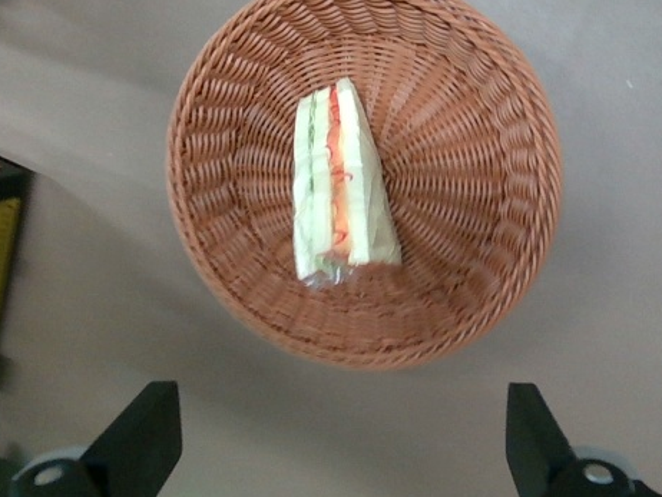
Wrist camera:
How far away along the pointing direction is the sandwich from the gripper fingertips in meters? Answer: About 0.205 meters.
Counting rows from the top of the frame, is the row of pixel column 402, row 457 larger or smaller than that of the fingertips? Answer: The row number is larger for pixel column 402, row 457.
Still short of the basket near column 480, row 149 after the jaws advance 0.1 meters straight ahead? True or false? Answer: True
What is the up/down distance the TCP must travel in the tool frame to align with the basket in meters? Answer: That's 0.056 meters up, gripper frame.
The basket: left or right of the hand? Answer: Right, I think.
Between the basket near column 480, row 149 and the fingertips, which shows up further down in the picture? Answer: The fingertips are further down in the picture.
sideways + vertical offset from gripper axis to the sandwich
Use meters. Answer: About 0.017 meters left and 0.033 meters up.
